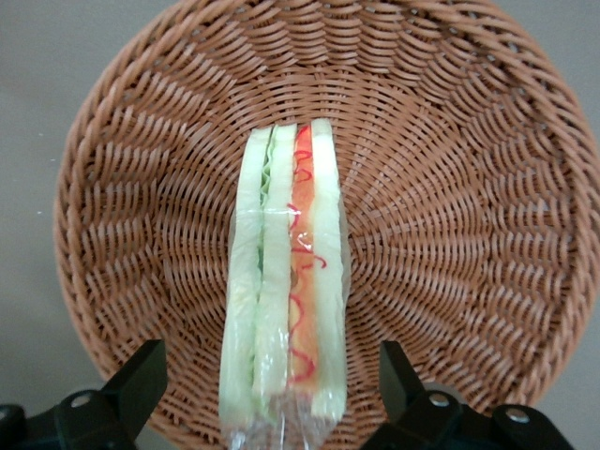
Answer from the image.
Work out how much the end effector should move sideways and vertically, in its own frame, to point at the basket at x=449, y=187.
Right by 4.1 inches; up by 2.6 inches
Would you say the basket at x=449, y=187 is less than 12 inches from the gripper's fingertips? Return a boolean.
True
